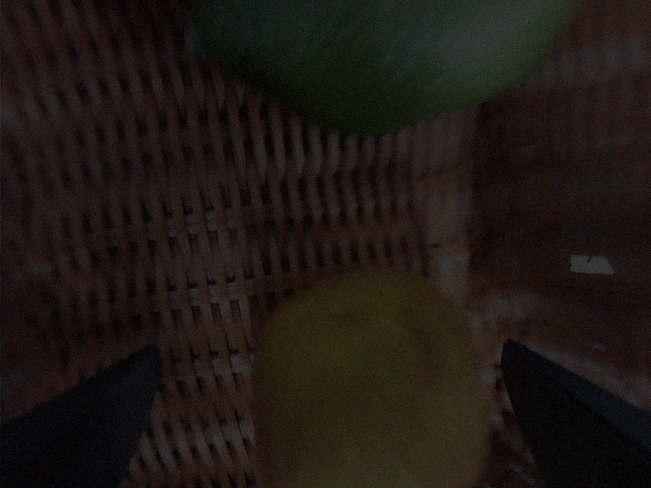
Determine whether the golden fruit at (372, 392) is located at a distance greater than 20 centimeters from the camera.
No

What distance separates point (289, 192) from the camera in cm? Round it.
13 centimeters

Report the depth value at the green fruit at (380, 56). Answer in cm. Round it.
9 centimeters

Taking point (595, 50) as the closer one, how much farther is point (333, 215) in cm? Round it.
3 centimeters

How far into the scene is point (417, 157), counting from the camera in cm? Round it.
14 centimeters

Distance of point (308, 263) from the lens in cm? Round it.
14 centimeters

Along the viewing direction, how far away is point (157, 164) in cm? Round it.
13 centimeters

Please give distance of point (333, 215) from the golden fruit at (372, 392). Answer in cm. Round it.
6 centimeters

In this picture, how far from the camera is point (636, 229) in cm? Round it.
10 centimeters

